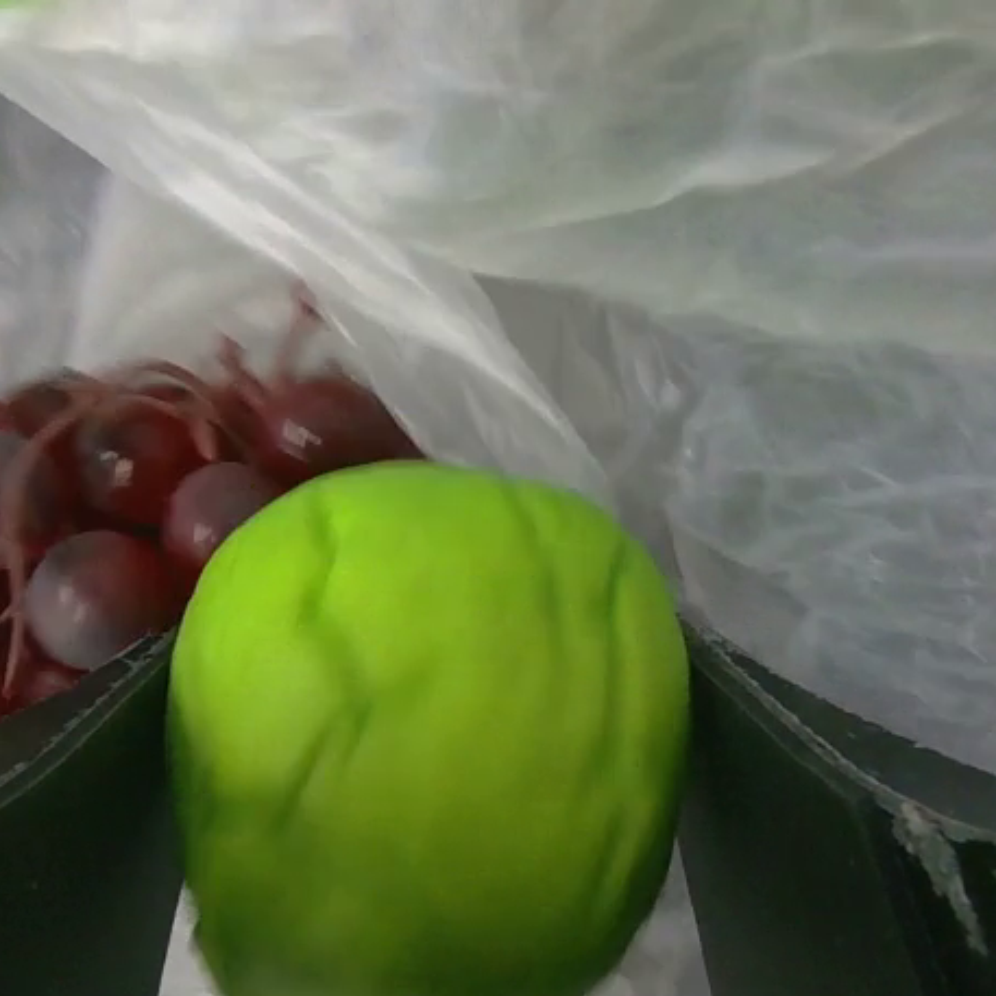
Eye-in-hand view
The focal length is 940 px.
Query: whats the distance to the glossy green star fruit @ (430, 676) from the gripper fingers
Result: Approximately 0.044 meters
